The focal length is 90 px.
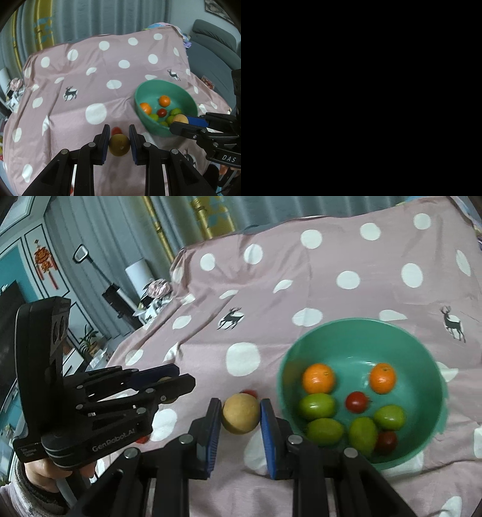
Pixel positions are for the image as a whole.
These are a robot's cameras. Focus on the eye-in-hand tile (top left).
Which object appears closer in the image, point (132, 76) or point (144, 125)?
point (144, 125)

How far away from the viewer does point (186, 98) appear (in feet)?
0.873

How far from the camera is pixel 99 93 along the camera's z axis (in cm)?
36.4

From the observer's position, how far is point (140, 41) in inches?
20.73

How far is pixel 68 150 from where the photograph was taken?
6.5 cm

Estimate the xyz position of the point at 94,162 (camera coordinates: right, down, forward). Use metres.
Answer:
(-0.021, 0.052, 0.066)

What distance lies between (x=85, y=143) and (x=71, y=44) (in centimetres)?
53.6

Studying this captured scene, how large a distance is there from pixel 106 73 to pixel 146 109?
1.004 ft

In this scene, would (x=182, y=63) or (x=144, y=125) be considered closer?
(x=144, y=125)

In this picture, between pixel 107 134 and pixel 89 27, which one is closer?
pixel 107 134

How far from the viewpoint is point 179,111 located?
0.865 ft

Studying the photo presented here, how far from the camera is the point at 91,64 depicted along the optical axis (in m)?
0.502

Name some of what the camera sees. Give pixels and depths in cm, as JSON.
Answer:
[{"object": "round olive-brown fruit", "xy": [119, 147], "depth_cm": 9.4}, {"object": "round teal plastic bowl", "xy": [150, 125], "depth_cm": 20.8}, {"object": "small red fruit", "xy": [116, 130], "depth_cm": 23.2}]

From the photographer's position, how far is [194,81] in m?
0.504

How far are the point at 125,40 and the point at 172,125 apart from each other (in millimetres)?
617

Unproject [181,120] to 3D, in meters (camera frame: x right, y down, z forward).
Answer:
(0.084, 0.025, 0.106)

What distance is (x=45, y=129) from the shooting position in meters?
0.205

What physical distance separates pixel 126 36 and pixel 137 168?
0.703 metres
